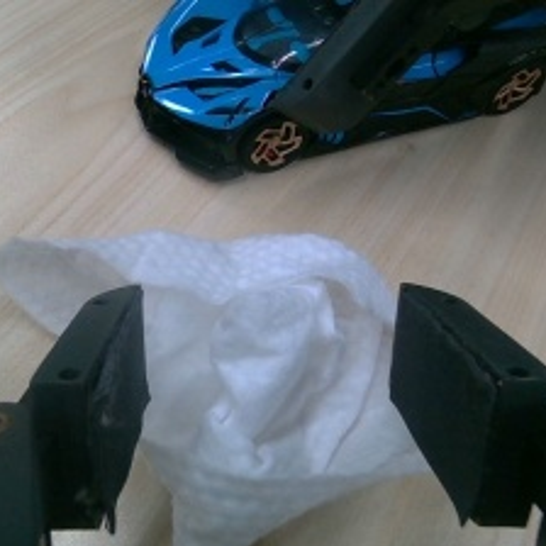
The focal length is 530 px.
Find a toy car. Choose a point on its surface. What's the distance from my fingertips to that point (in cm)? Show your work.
Where the fingertips would meet: at (264, 328), depth: about 11.4 cm
Toy car: at (396, 69), depth: about 13.2 cm
Forward = object depth - fingertip depth = 13.2 - 11.4 = 1.8 cm
Right of the fingertips: about 3.5 cm
Down from the fingertips: about -6.3 cm
Total distance = sqrt(forward^2 + right^2 + down^2) = sqrt(1.8^2 + 3.5^2 + (-6.3)^2) = 7.4 cm
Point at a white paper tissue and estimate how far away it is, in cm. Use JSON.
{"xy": [310, 425], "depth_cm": 9.3}
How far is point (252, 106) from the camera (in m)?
0.153
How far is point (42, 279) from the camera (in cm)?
12.7
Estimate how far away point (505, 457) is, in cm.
6.7
